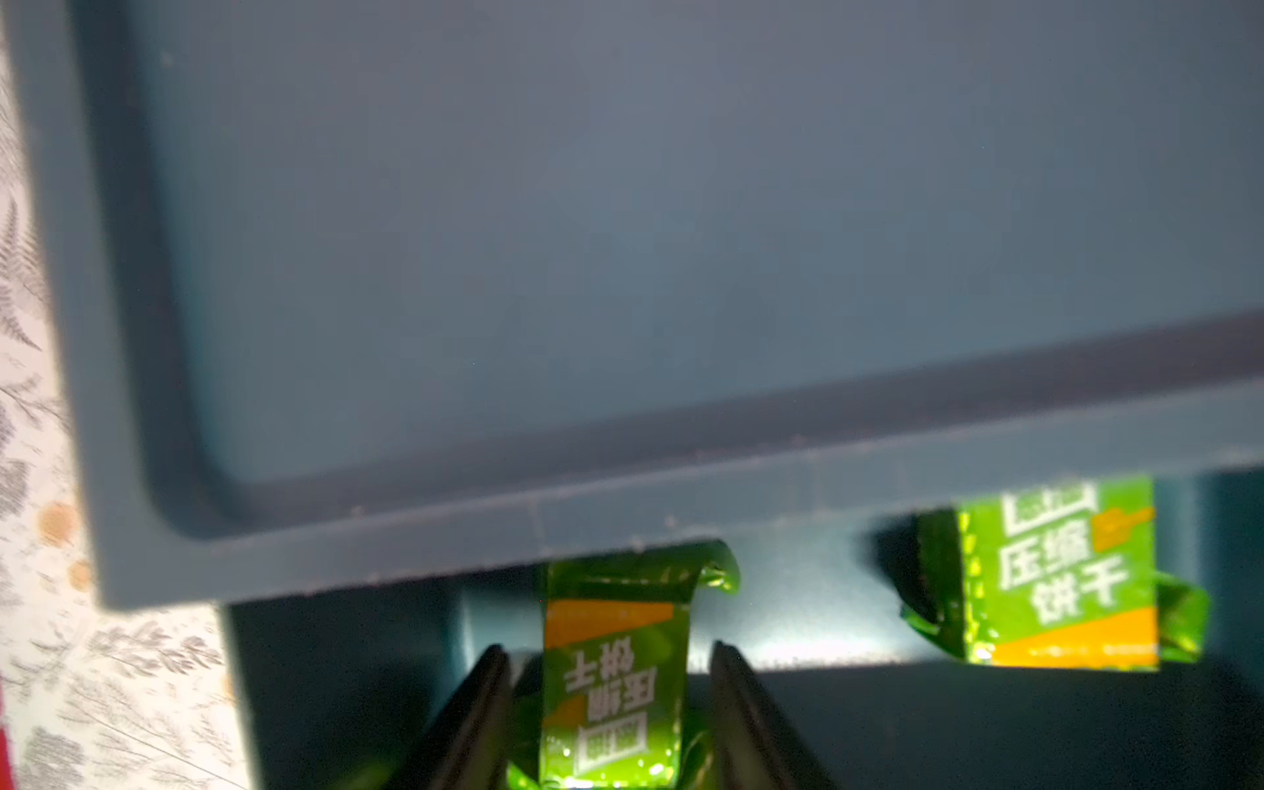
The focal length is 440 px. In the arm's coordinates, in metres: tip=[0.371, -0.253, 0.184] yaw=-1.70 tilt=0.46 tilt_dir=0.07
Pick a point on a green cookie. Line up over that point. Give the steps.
Green cookie: pixel (613, 689)
Spot straight below the gripper: (616, 660)
Gap right in the picture ≈ 0.001 m
Gap up in the picture ≈ 0.002 m
Picture right, in the arm's axes = (cos(yaw), sin(yaw)) = (cos(-1.70), sin(-1.70)) = (-0.129, -0.992)
Picture up, in the arm's axes = (-sin(yaw), cos(yaw)) = (0.992, -0.129)
Move = gap right × picture right + gap up × picture up = 0.001 × (-0.129, -0.992) + 0.002 × (0.992, -0.129) = (0.002, -0.001) m
New position = tip + move = (0.371, -0.253) + (0.002, -0.001) = (0.373, -0.254) m
Distance to move = √(0.002² + (-0.001)²) = 0.002 m
Already lined up (within 0.02 m)? 0.002 < 0.02, so yes
